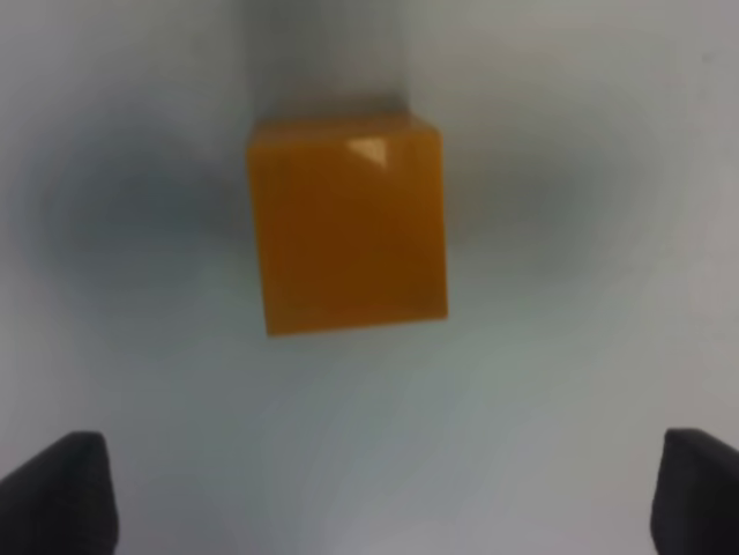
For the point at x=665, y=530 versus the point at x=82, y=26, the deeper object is the point at x=82, y=26.
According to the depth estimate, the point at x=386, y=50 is 18 cm from the camera.
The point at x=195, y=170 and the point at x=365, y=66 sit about 5 cm from each other.
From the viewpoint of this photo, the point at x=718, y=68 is 19 cm away.
